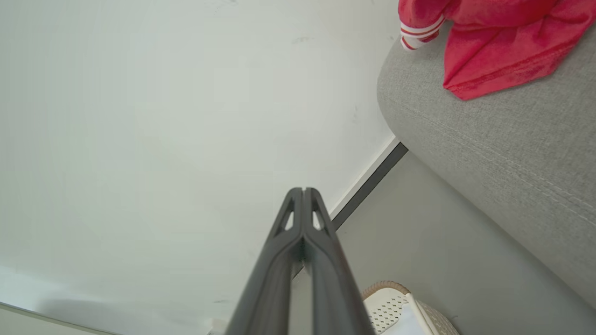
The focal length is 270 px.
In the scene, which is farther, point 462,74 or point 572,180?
point 462,74

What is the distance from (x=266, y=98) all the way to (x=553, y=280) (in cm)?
65.1

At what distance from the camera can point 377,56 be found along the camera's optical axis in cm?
64.0

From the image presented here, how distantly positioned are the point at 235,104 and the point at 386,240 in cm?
52.9

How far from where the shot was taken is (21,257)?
77.5cm

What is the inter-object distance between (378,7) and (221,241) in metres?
0.772

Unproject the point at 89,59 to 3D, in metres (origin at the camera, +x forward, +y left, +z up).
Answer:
(0.579, 0.460, 0.238)

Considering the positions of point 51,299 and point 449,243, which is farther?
point 51,299

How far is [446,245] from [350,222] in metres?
0.353

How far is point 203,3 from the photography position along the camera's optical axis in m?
0.558

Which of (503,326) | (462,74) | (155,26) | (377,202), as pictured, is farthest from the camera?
(377,202)

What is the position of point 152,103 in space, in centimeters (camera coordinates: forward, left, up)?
(63.4, 34.8, 15.2)

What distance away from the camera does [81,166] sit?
681mm

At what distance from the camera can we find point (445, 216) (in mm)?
576

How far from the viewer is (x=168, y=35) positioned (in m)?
0.577

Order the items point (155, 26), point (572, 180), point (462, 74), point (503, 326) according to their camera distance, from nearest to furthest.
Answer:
point (572, 180) → point (462, 74) → point (503, 326) → point (155, 26)

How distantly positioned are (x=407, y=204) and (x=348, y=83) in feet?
1.166

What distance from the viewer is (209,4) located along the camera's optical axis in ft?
1.835

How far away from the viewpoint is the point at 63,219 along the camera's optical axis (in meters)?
0.739

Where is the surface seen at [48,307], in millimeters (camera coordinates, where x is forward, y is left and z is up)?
(873, 879, -491)

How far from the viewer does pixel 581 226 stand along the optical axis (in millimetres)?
146

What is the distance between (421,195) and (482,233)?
18.8 centimetres
